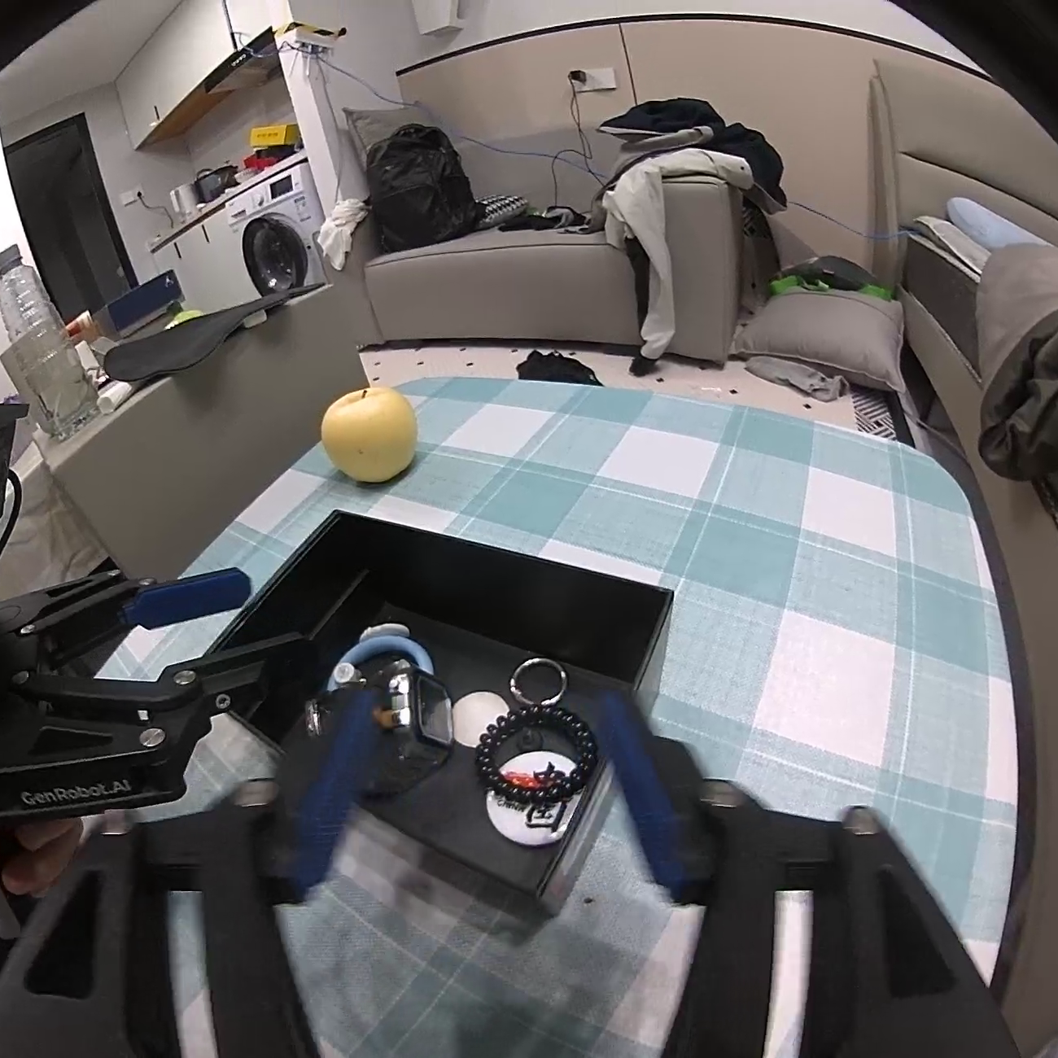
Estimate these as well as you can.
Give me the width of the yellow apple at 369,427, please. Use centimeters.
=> 7.3 cm
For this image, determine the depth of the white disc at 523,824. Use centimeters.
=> 18.5 cm
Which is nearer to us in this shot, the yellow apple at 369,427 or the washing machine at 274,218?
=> the yellow apple
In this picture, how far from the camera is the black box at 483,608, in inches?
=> 9.6 in
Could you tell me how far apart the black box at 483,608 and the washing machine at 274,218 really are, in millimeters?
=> 2189 mm
